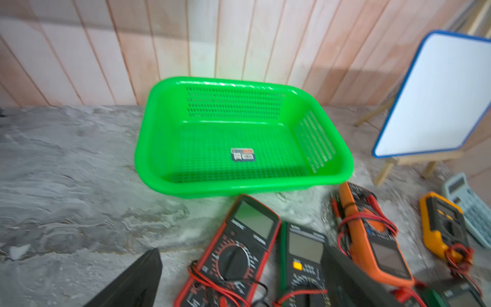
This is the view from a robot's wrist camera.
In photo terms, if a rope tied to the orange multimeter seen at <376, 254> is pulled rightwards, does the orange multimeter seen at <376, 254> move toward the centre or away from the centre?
away from the centre
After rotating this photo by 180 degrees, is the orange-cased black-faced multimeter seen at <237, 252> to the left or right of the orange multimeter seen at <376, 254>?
right
